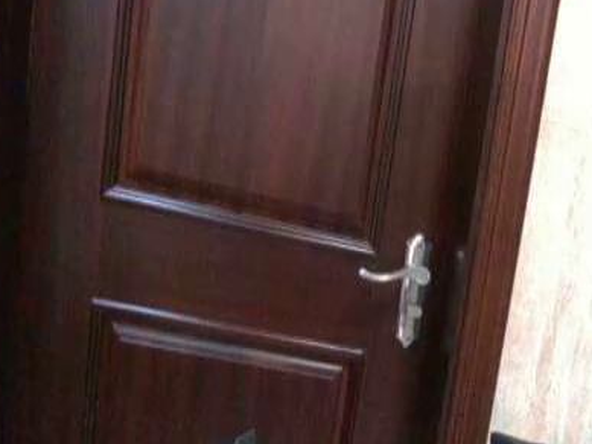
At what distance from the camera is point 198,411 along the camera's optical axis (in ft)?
2.622

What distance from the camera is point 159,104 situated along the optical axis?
76.9 cm

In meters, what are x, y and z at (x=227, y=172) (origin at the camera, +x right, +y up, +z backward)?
(-0.104, 0.055, -0.782)

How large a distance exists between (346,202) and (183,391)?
34.4cm

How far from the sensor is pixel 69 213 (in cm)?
76.6

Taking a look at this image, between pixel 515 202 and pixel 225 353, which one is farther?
pixel 225 353

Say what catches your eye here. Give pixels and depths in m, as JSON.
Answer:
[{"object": "dark wood door", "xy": [265, 215], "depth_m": 0.789}]

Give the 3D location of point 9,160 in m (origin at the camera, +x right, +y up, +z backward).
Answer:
(-0.381, 0.059, -0.712)

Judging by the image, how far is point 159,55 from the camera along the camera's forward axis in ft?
2.509

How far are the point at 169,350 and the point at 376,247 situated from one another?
351 millimetres

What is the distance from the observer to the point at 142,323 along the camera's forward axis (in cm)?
78.6

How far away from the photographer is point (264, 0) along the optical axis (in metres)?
0.769

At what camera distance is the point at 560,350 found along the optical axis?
70.9 centimetres

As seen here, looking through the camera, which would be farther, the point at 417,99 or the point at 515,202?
the point at 417,99

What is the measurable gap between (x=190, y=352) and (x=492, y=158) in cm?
51.0

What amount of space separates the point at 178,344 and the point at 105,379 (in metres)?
0.115

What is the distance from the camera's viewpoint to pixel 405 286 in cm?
78.6
